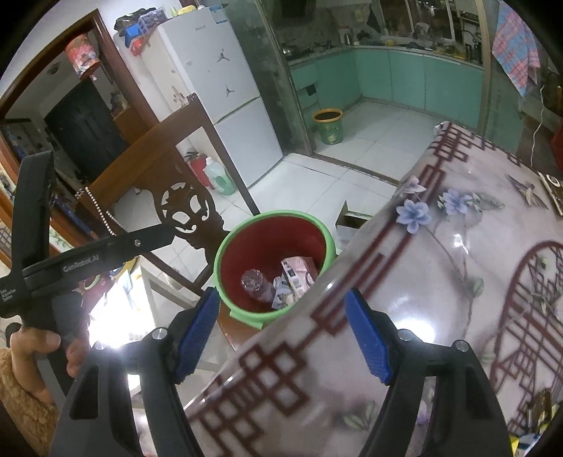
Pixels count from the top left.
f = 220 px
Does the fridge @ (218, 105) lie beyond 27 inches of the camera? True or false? True.
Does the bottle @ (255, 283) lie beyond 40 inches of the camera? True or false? False.
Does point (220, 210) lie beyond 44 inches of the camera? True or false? True.
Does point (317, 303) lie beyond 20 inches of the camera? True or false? False.
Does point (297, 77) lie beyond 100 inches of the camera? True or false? False.
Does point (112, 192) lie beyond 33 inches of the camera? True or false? False.
